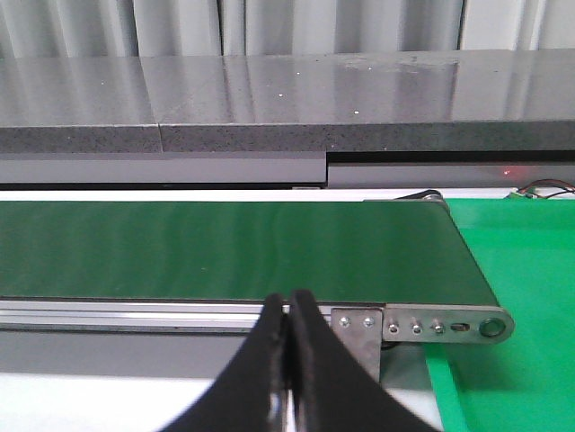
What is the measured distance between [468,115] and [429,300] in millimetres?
362

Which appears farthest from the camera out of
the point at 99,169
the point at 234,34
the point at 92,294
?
the point at 234,34

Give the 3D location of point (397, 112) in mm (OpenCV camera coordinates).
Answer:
(151, -124, 594)

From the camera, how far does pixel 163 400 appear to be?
312 millimetres

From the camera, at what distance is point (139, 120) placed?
595mm

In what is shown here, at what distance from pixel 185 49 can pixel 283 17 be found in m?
0.253

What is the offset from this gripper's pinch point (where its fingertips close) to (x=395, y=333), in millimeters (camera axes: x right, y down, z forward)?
(69, 51, 171)

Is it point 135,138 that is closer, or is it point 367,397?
point 367,397

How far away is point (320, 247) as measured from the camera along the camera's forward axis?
13.87 inches

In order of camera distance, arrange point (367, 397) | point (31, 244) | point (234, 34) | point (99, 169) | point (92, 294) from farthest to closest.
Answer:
point (234, 34) > point (99, 169) > point (31, 244) > point (92, 294) > point (367, 397)

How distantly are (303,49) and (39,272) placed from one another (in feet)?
2.984

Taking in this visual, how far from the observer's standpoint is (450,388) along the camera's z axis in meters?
0.278

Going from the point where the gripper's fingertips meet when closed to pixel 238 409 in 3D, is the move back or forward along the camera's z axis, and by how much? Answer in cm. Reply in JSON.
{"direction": "back", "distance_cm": 5.0}

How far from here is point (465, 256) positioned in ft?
1.100

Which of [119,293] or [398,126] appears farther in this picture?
[398,126]

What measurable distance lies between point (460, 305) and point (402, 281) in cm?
4.1

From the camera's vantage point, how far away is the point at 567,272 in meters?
0.422

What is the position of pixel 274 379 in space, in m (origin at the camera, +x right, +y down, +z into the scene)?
(-0.002, 0.029, 0.075)

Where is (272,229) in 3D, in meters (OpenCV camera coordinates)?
(-0.010, 0.021, 0.379)

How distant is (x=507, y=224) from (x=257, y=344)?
1.568 ft

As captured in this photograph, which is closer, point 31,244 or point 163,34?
point 31,244

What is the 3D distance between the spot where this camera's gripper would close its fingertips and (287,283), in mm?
196

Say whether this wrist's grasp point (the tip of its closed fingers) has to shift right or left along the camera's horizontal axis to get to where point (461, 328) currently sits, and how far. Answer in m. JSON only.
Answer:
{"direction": "right", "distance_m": 0.110}

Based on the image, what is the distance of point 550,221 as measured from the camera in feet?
1.598

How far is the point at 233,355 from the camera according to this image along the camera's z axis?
1.146 feet

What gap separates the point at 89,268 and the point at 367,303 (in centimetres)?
20.7

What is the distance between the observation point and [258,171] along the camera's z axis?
2.003 feet
